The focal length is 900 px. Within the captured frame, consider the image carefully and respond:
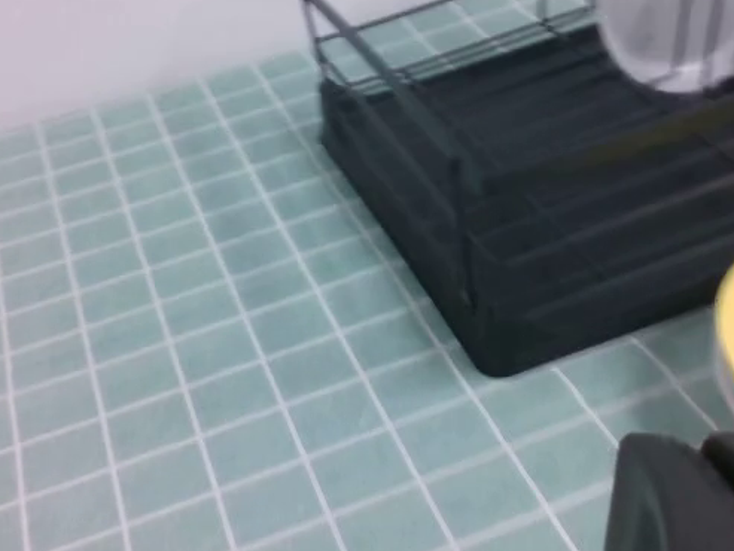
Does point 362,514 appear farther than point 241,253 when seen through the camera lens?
No

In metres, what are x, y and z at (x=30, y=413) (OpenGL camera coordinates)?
(-0.209, -0.086, -0.554)

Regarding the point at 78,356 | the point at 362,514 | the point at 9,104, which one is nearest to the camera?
the point at 362,514

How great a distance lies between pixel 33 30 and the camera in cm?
74.3

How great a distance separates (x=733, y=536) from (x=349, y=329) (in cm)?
47.6

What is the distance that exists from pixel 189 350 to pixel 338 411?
12.0 cm

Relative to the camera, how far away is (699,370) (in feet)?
1.61

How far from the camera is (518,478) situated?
457 mm

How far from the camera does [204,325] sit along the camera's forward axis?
59.1 centimetres

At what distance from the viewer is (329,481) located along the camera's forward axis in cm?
47.4

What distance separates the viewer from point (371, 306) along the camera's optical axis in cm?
57.9

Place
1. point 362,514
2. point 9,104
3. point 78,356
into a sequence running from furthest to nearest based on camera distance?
point 9,104 → point 78,356 → point 362,514

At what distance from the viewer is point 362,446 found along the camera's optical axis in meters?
0.49

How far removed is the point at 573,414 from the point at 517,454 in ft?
0.13

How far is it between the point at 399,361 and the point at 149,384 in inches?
6.20

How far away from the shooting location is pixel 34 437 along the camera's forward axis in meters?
0.54

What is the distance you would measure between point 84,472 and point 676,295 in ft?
1.15

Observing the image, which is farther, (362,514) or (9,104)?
(9,104)

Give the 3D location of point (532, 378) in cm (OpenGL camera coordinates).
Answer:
(9.2, -5.8, -50.3)

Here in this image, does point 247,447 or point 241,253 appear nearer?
point 247,447

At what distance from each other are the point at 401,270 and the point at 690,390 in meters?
0.20

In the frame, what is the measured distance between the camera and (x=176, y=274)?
0.64m

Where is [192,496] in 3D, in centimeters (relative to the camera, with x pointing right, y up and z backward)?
(-9.4, -12.0, -48.2)
